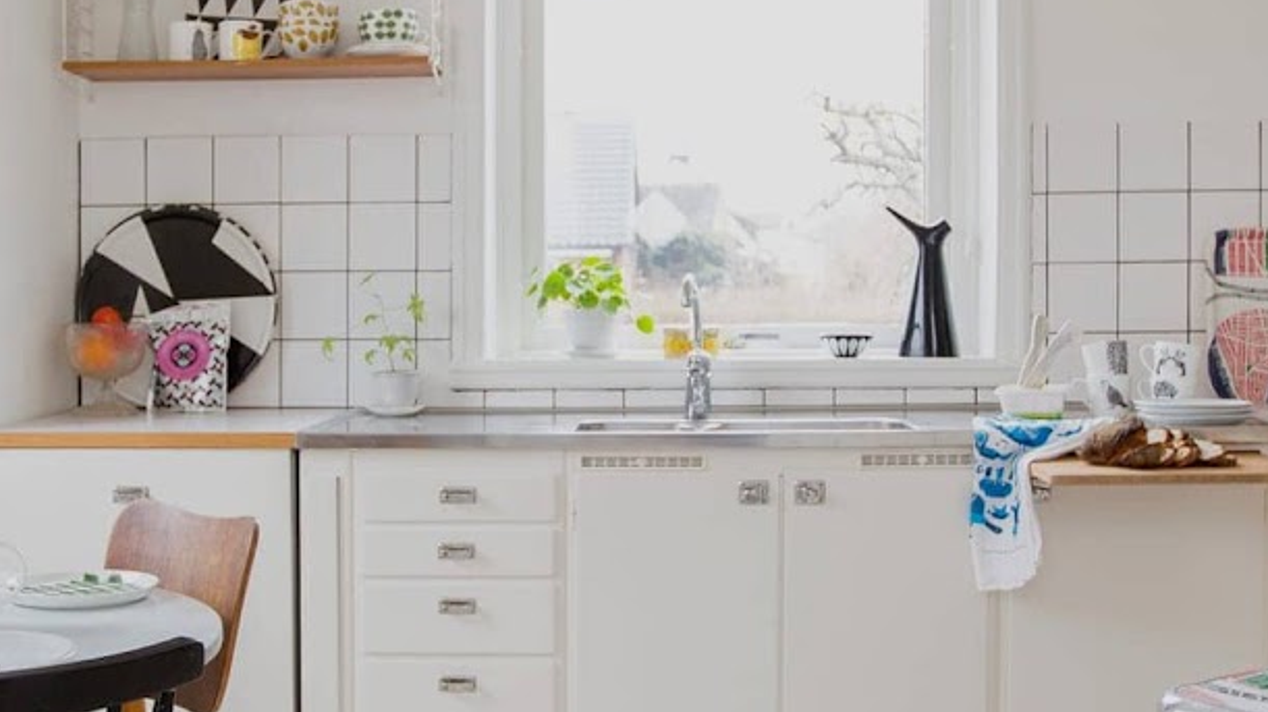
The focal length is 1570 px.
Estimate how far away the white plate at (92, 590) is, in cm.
199.1
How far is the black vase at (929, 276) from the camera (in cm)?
345.5
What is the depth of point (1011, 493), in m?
2.844
